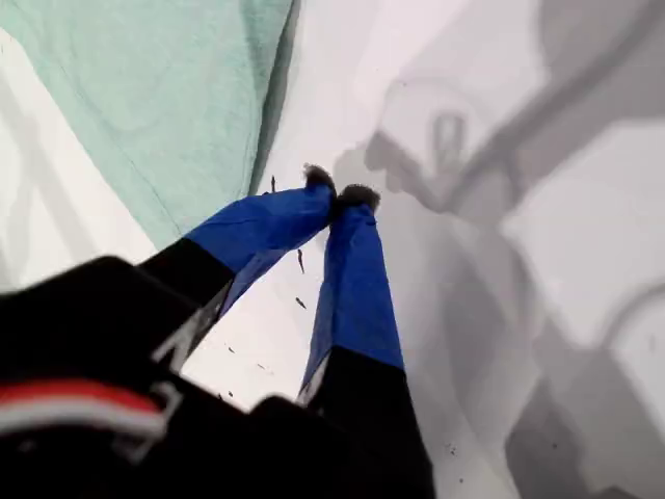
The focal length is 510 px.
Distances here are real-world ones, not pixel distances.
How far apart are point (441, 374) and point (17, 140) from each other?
316 mm

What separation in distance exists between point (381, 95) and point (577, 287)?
69mm

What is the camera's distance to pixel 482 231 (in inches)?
5.20

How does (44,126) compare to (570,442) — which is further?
(44,126)

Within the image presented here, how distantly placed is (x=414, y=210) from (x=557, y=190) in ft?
0.125

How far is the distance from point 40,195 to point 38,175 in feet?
0.048

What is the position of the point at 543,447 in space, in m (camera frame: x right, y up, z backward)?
(0.059, -0.055, -0.142)

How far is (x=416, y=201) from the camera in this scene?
14.1 centimetres

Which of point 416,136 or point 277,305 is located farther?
point 277,305

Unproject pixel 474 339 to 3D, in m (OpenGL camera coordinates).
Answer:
(0.041, -0.025, -0.144)

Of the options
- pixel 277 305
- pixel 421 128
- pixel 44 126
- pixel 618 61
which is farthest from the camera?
pixel 44 126

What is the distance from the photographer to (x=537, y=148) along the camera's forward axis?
11.7 cm

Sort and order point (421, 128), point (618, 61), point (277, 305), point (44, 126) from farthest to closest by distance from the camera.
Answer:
point (44, 126) → point (277, 305) → point (421, 128) → point (618, 61)

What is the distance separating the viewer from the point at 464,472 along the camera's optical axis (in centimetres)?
16.2

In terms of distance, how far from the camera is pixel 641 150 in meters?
0.105

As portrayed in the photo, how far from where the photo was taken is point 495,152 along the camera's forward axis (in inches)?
4.85

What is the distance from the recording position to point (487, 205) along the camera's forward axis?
0.129m

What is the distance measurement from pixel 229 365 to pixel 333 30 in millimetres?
145

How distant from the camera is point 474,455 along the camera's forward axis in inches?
6.21

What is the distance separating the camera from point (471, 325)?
144mm

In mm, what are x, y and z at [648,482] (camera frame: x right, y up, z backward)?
(79, -57, -126)

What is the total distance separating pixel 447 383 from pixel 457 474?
1.31 inches
